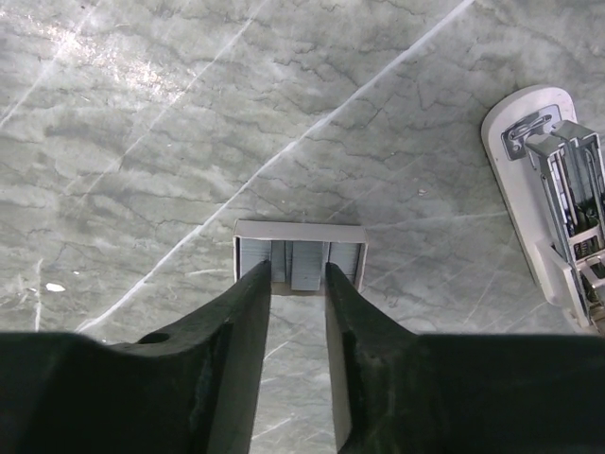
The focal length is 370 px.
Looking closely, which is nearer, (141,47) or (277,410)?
(141,47)

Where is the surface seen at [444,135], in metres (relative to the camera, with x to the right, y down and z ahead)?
(0.051, -0.033, 0.139)

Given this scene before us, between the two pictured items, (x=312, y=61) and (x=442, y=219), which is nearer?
(x=312, y=61)

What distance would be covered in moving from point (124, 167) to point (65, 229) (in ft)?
0.138

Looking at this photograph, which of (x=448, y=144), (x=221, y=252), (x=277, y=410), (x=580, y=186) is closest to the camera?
(x=580, y=186)

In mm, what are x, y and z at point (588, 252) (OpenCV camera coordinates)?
(103, 10, 136)

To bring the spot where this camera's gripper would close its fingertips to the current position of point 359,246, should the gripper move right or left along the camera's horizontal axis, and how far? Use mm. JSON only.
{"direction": "right", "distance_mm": 26}

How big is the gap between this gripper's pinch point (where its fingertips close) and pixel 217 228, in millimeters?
38

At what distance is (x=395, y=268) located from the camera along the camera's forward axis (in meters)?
0.171

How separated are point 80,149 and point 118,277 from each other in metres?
0.061

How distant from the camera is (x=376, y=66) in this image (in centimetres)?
12.6

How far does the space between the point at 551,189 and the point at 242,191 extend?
0.358 feet

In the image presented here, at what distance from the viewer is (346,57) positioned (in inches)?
4.89

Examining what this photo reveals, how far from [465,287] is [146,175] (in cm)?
15.1

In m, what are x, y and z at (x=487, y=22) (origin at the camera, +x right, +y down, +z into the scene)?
(0.058, -0.066, 0.120)

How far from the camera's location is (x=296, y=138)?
138 mm

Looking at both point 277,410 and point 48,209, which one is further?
point 277,410

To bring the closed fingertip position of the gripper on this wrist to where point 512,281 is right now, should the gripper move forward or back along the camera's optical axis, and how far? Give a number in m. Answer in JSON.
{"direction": "forward", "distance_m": 0.027}

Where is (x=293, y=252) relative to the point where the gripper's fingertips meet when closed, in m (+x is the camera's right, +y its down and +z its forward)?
(-0.001, -0.008, -0.001)

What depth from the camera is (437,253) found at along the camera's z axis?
0.547 ft

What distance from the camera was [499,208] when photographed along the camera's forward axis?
156 mm

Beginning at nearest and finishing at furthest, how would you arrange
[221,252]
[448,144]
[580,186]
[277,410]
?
[580,186], [448,144], [221,252], [277,410]

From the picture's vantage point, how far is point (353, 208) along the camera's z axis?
0.506 feet

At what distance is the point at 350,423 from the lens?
0.067 metres

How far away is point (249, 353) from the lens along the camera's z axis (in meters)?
0.111

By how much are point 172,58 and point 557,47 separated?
12.9 centimetres

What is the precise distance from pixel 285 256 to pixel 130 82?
0.274ft
